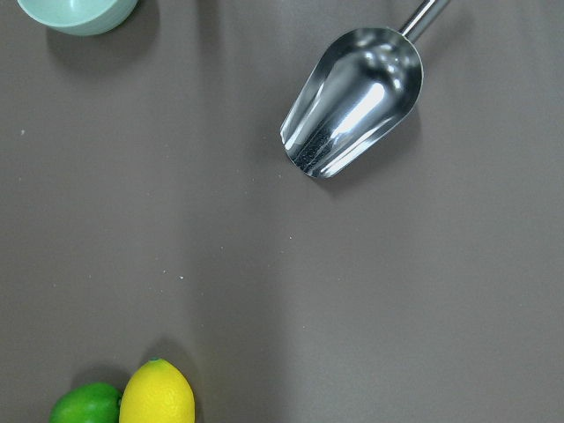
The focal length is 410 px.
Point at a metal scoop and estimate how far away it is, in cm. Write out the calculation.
Position in the image: (361, 90)
Opposite edges: (333, 43), (406, 116)
Span in pixels = sqrt((406 - 333)^2 + (116 - 43)^2) = 103 px
Real span ≈ 9.6 cm
Depth = focal length * real span / span in pixels = 410 * 9.6 / 103 = 38.2 cm
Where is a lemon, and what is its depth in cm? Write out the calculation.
Position in the image: (157, 394)
Opposite edges: (125, 390), (191, 390)
Span in pixels = 191 - 125 = 66 px
Real span ≈ 5.8 cm
Depth = focal length * real span / span in pixels = 410 * 5.8 / 66 = 36.0 cm
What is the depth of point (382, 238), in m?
0.398
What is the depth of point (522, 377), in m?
0.371
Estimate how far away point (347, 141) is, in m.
0.388
